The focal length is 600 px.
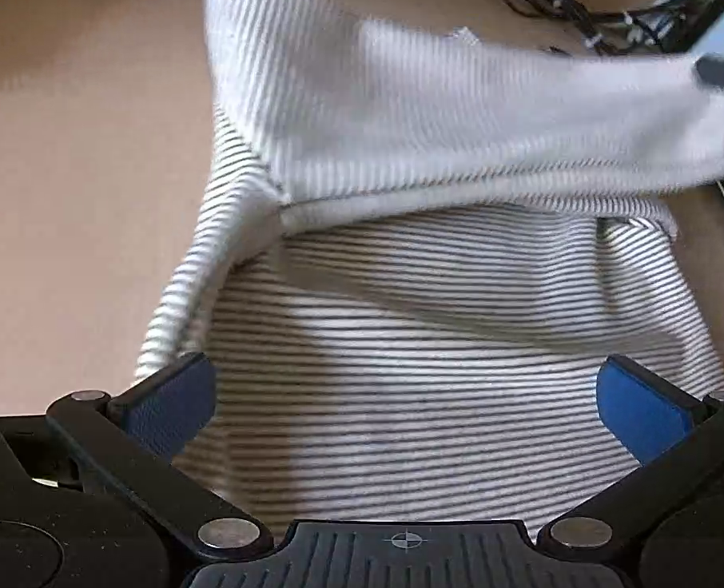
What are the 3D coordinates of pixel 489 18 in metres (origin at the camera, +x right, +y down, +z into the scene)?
(0.098, -0.213, 0.426)

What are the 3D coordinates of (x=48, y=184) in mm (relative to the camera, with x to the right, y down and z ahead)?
(-127, -40, 216)

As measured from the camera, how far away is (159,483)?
0.075m

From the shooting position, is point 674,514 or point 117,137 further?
point 117,137

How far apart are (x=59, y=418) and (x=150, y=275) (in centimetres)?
13.7

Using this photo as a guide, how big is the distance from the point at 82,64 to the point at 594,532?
28.0 centimetres

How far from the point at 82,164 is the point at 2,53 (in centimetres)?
7.9

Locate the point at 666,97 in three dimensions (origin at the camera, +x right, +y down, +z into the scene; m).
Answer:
(0.165, -0.103, 0.283)

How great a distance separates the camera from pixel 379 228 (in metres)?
0.259

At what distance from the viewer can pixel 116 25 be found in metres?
0.269

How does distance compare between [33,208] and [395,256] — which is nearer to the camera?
[33,208]

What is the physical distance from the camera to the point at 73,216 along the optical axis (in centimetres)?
21.6

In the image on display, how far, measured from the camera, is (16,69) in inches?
9.11

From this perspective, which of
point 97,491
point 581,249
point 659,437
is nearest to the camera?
point 97,491

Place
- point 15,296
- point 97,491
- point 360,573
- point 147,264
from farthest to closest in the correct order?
point 147,264, point 15,296, point 97,491, point 360,573

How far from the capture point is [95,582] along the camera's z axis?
54mm

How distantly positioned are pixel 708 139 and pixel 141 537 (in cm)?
33.0

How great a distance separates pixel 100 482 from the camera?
0.079 meters

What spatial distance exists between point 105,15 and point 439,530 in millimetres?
300

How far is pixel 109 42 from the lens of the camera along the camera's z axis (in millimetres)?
262

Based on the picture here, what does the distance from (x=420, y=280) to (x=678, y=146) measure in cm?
16.9

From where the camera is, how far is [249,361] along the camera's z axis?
0.651 feet

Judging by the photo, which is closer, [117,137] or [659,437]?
[659,437]
